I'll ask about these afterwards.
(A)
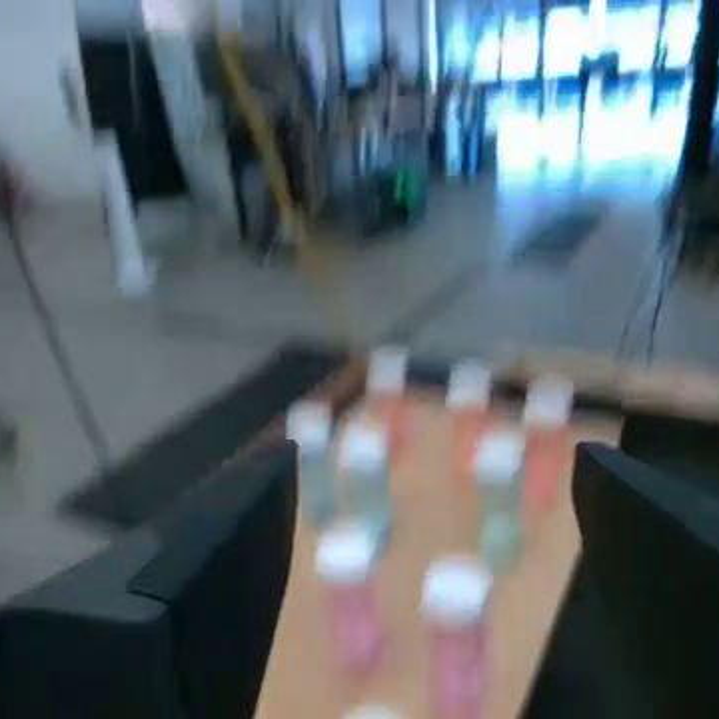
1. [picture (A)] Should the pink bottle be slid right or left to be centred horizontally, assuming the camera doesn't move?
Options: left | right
left
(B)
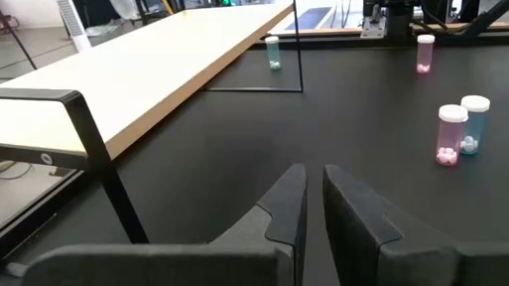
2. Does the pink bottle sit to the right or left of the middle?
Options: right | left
right
